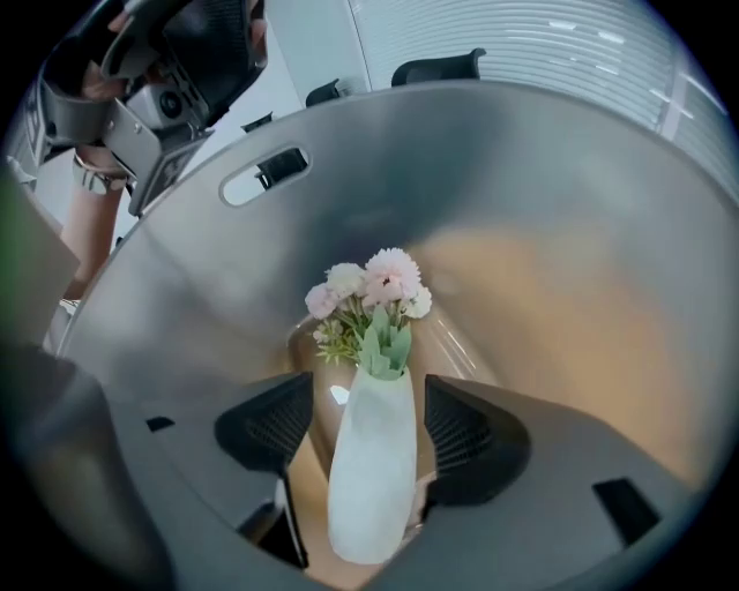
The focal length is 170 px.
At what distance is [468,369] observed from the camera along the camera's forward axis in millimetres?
225

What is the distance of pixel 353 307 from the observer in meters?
0.198
